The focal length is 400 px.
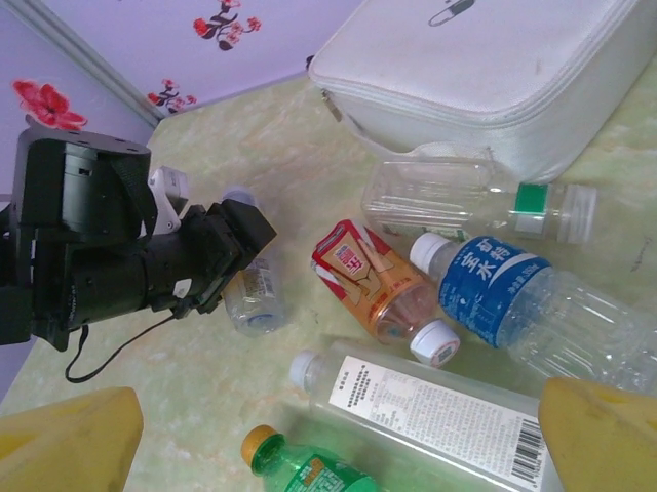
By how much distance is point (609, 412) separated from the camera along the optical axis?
0.071m

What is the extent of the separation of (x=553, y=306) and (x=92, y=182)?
0.907 feet

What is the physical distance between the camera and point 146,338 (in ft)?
1.556

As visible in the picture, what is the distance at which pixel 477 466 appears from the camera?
0.201m

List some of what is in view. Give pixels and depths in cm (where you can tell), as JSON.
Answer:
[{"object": "white printed label", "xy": [431, 410], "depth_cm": 22.5}, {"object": "flat white square case", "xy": [482, 72], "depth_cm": 28.2}, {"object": "green band", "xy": [531, 199]}, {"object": "orange-labelled bottle", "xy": [370, 281], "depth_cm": 28.8}, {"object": "orange cap", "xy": [256, 443], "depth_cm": 28.6}, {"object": "blue-labelled clear bottle", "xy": [493, 292]}]

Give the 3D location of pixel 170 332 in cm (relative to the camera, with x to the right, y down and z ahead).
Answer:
(-18.4, 9.9, 45.7)

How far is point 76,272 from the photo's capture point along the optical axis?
0.242m

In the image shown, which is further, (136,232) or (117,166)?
(136,232)

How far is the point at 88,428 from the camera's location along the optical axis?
0.076 m

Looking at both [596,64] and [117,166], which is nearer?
[117,166]

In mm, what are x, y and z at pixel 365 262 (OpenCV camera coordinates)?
(26, 12, 298)

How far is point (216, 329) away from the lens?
424 mm

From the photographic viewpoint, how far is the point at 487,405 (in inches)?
8.38

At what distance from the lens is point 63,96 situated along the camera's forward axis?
0.701 meters

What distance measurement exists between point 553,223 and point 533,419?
0.430 ft

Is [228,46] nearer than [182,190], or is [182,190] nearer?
[182,190]

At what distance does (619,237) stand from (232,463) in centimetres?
34.8

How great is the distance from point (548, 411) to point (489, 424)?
13.5cm
